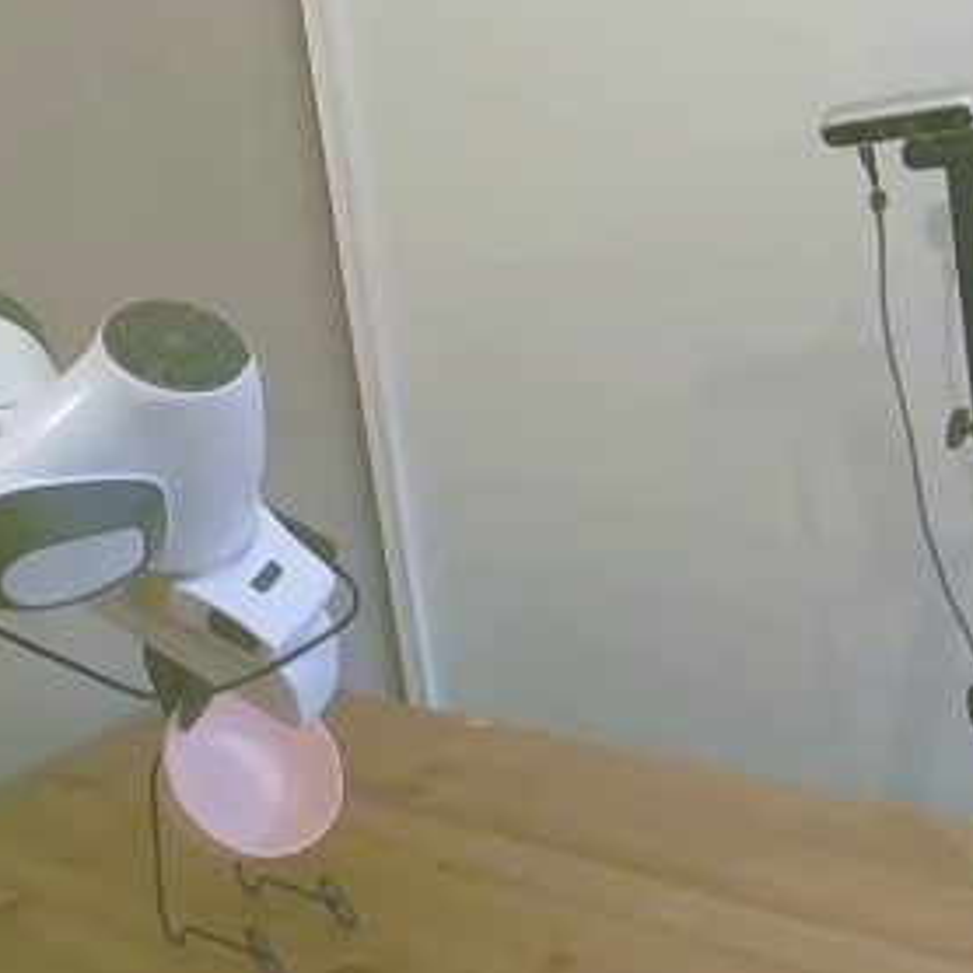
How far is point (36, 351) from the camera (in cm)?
70.1
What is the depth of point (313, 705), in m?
0.799
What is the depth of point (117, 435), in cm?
64.0
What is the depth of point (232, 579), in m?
0.745
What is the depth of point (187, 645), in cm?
81.3
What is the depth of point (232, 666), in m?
0.802
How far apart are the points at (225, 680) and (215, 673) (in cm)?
0.8
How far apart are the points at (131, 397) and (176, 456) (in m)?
0.039
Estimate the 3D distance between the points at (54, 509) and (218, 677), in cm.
21.6
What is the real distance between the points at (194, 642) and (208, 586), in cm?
7.9
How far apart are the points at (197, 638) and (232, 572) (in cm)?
7.6
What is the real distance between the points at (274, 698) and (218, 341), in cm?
23.5
